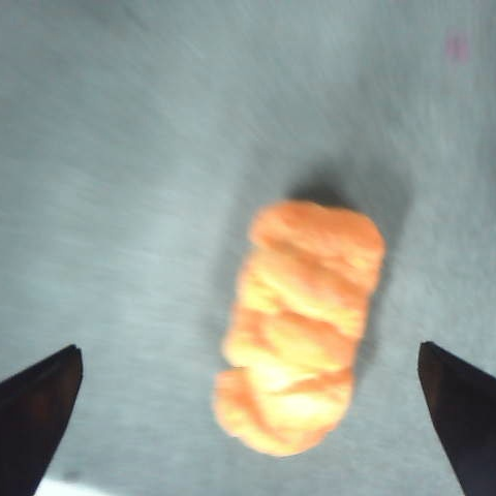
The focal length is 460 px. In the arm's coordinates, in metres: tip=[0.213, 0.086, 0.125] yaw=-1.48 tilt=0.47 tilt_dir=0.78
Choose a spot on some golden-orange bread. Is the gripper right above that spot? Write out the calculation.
Golden-orange bread: at (307, 281)
Where the gripper would land: (303, 317)
Error right in the image ≈ 0.002 m
Error up in the image ≈ 0.015 m
Image right, in the arm's axes = (cos(yaw), sin(yaw)) = (cos(-1.48), sin(-1.48)) = (0.091, -0.996)
Image up, in the arm's axes = (-sin(yaw), cos(yaw)) = (0.996, 0.091)
Move = error right · image right + error up · image up = 0.002 · (0.091, -0.996) + 0.015 · (0.996, 0.091) = (0.015, -0.001) m
Target = tip + move = (0.213, 0.086) + (0.015, -0.001) = (0.228, 0.085) m
Length of the move = √(0.015² + (-0.001)²) = 0.015 m
Lined up (within 0.02 m)? 0.015 < 0.02, so yes
